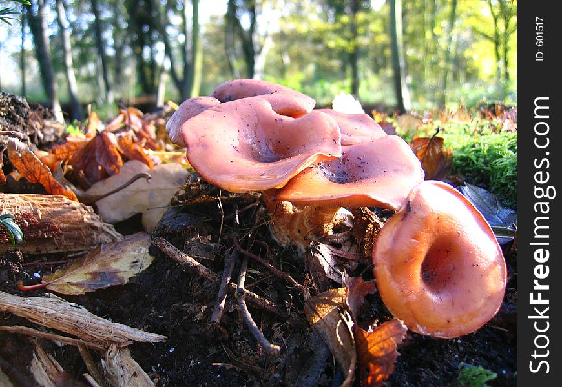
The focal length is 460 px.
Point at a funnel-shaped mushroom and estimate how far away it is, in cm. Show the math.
Position in the image: (440, 264)
Opposite edges: (420, 184), (457, 336)
Size in the image = sqrt((457 - 420)**2 + (336 - 184)**2) = 156 px
Real size ~ 5.5 cm
Depth = focal length * real size / size in the image = 460 * 5.5 / 156 = 16.2 cm
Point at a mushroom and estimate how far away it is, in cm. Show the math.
Position in the image: (256, 144)
Opposite edges: (187, 146), (339, 142)
Size in the image = sqrt((339 - 187)**2 + (146 - 142)**2) = 152 px
Real size ~ 6.2 cm
Depth = focal length * real size / size in the image = 460 * 6.2 / 152 = 18.8 cm
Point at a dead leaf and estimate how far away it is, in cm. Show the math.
Position in the image: (103, 267)
Opposite edges: (46, 287), (150, 244)
Size in the image = sqrt((150 - 46)**2 + (287 - 244)**2) = 113 px
Real size ~ 5.0 cm
Depth = focal length * real size / size in the image = 460 * 5.0 / 113 = 20.4 cm
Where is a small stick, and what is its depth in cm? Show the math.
Position in the image: (213, 275)
Opposite edges: (152, 240), (287, 318)
Size in the image = sqrt((287 - 152)**2 + (318 - 240)**2) = 156 px
Real size ~ 6.5 cm
Depth = focal length * real size / size in the image = 460 * 6.5 / 156 = 19.2 cm
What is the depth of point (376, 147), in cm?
19.6
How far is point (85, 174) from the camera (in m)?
0.253
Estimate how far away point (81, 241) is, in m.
0.215
